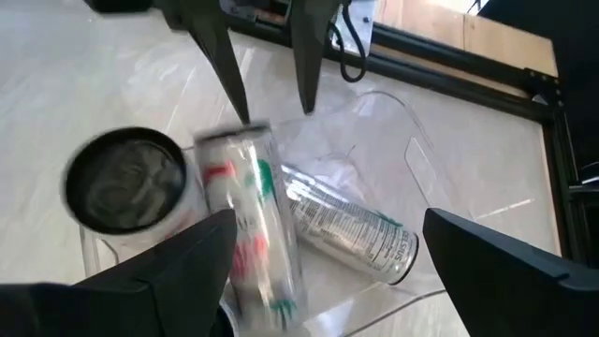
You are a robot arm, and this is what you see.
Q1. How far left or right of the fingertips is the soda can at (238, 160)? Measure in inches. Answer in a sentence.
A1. The side offset from the fingertips to the soda can at (238, 160) works out to 2.2 inches left.

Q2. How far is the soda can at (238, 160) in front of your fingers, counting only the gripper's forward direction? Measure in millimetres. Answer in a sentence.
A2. For the fingertips to be even with the soda can at (238, 160), the arm must advance 99 millimetres.

